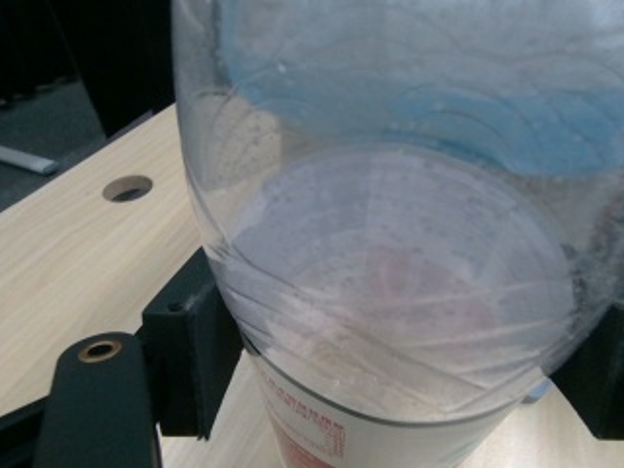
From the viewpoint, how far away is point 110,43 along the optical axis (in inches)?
53.68

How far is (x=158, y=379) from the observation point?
7.2 cm

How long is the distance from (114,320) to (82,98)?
2.18 m

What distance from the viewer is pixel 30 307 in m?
0.34

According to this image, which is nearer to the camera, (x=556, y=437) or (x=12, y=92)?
(x=556, y=437)

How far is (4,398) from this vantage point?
0.28 meters

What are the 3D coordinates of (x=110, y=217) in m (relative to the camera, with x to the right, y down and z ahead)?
(-0.194, -0.016, 0.424)

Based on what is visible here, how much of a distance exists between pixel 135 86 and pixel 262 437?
145.8 cm

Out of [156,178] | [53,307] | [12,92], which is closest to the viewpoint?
[53,307]

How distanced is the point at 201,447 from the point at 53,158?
5.895 feet

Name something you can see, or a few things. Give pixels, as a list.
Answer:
- bottle (400, 195)

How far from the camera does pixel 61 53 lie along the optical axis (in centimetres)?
223.7

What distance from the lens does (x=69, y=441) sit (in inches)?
2.07

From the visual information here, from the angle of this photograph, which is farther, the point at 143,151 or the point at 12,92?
the point at 12,92

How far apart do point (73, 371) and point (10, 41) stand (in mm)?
2546

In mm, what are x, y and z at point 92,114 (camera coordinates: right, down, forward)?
(-997, -549, 2012)

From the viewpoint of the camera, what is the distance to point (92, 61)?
140.2cm

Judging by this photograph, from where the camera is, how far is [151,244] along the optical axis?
393mm
